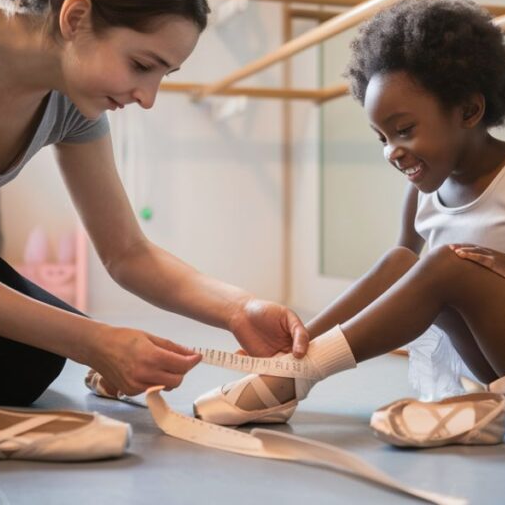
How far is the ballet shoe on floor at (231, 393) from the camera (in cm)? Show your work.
Endpoints: (193, 402), (306, 396)
Real span: about 14.8 cm
Apparent span = sqrt((306 - 193)^2 + (402 - 396)^2) = 113 px
Focal length: about 1010 px
Depth = focal length * real span / apparent span = 1010 * 14.8 / 113 = 132.3 cm
